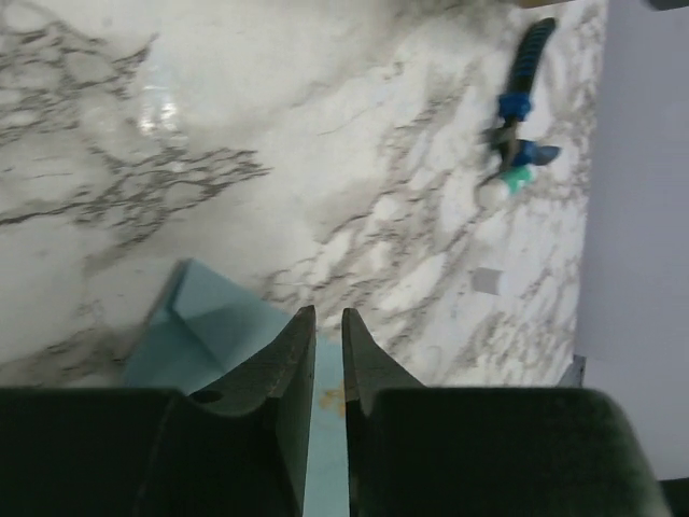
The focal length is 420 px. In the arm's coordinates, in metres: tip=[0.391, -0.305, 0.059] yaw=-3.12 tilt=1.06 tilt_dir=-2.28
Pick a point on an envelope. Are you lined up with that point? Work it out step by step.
Envelope: at (209, 323)
Where the gripper would land if lowered straight down: (259, 299)
Error right in the picture ≈ -0.023 m
Error up in the picture ≈ -0.005 m
Picture right, in the arm's axes = (cos(yaw), sin(yaw)) = (cos(-3.12), sin(-3.12)) = (-1.000, -0.022)
Picture up, in the arm's axes = (-sin(yaw), cos(yaw)) = (0.022, -1.000)
Move = error right * picture right + error up * picture up = -0.023 * (-1.000, -0.022) + (-0.005) * (0.022, -1.000) = (0.023, 0.006) m
New position = tip + move = (0.391, -0.305) + (0.023, 0.006) = (0.414, -0.299) m
Distance to move = sqrt(0.023^2 + 0.006^2) = 0.024 m
Lined up (within 0.02 m)? 0.024 >= 0.02, so no
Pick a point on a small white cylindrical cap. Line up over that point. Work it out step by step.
Small white cylindrical cap: at (489, 280)
Where the gripper would land if lowered straight down: (259, 299)
Error right in the picture ≈ 0.212 m
Error up in the picture ≈ -0.025 m, after correcting for the viewing angle (in raw pixels, the point is above the landing spot)
Picture right, in the arm's axes = (cos(yaw), sin(yaw)) = (cos(-3.12), sin(-3.12)) = (-1.000, -0.022)
Picture up, in the arm's axes = (-sin(yaw), cos(yaw)) = (0.022, -1.000)
Move = error right * picture right + error up * picture up = 0.212 * (-1.000, -0.022) + (-0.025) * (0.022, -1.000) = (-0.213, 0.020) m
New position = tip + move = (0.391, -0.305) + (-0.213, 0.020) = (0.178, -0.285) m
Distance to move = sqrt((-0.213)^2 + 0.020^2) = 0.214 m
Lined up before the move (within 0.02 m)? 0.214 >= 0.02, so no
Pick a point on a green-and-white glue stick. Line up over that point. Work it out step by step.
Green-and-white glue stick: at (515, 178)
Where the gripper would land if lowered straight down: (259, 299)
Error right in the picture ≈ 0.229 m
Error up in the picture ≈ 0.054 m
Picture right, in the arm's axes = (cos(yaw), sin(yaw)) = (cos(-3.12), sin(-3.12)) = (-1.000, -0.022)
Picture up, in the arm's axes = (-sin(yaw), cos(yaw)) = (0.022, -1.000)
Move = error right * picture right + error up * picture up = 0.229 * (-1.000, -0.022) + 0.054 * (0.022, -1.000) = (-0.228, -0.059) m
New position = tip + move = (0.391, -0.305) + (-0.228, -0.059) = (0.163, -0.364) m
Distance to move = sqrt((-0.228)^2 + (-0.059)^2) = 0.236 m
Lined up before the move (within 0.02 m)? 0.236 >= 0.02, so no
